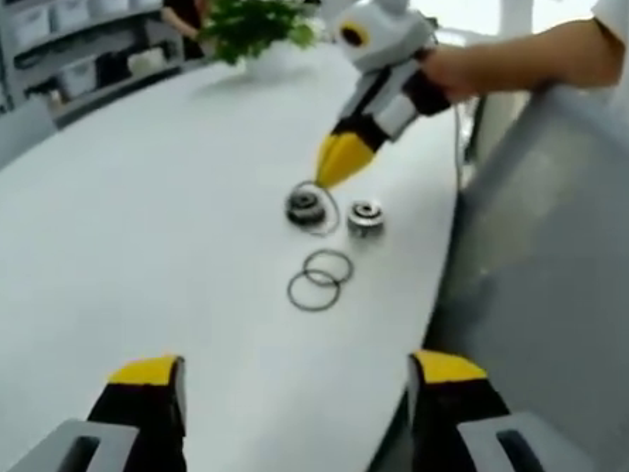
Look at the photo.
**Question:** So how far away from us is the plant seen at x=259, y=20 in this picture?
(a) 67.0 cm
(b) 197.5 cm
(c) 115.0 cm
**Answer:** a

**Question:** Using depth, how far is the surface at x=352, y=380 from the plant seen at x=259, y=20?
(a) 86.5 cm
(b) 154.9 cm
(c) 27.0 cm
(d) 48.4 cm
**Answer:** a

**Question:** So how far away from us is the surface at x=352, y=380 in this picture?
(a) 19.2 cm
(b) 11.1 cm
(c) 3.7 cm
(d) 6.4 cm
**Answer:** a

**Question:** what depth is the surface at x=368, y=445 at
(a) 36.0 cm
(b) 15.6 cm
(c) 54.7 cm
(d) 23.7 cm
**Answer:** b

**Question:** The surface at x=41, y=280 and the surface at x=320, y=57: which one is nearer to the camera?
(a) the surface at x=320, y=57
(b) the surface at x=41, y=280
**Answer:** b

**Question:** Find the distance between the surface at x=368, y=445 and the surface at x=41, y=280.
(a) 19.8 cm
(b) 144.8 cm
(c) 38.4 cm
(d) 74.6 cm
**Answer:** c

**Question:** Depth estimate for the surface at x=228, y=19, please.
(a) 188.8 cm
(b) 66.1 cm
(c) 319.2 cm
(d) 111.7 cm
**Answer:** b

